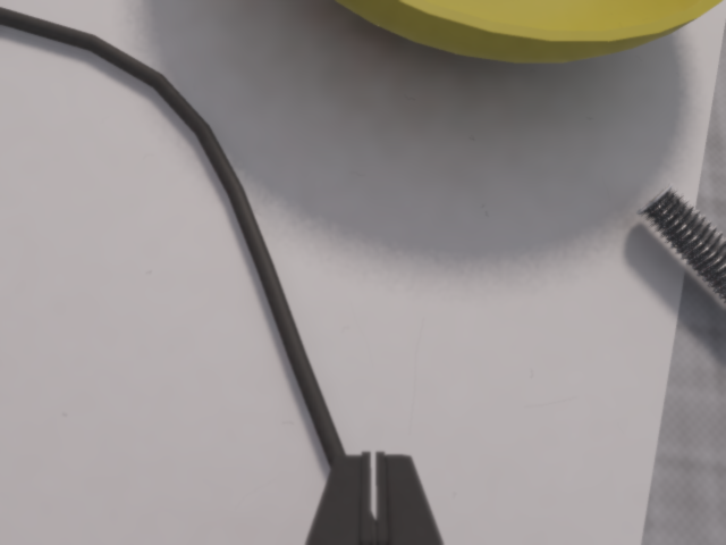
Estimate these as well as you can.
- range offset the point at column 474, row 112 behind the point at column 410, row 427 (mm): 37
- the point at column 23, row 23 z-depth (mm): 160
- Euclidean the point at column 209, row 338–the point at column 42, row 541 (mm): 49
- direct distance the point at column 171, row 52–the point at column 23, row 23 (mm): 35
- nearer to lens (the point at column 209, row 338 / the point at column 171, row 52): point at column 209, row 338
- estimated 3D distance, the point at column 640, row 202 to the point at column 474, row 112 (mm): 52
- the point at column 42, row 541-the point at column 640, row 202 closer to camera: point at column 42, row 541
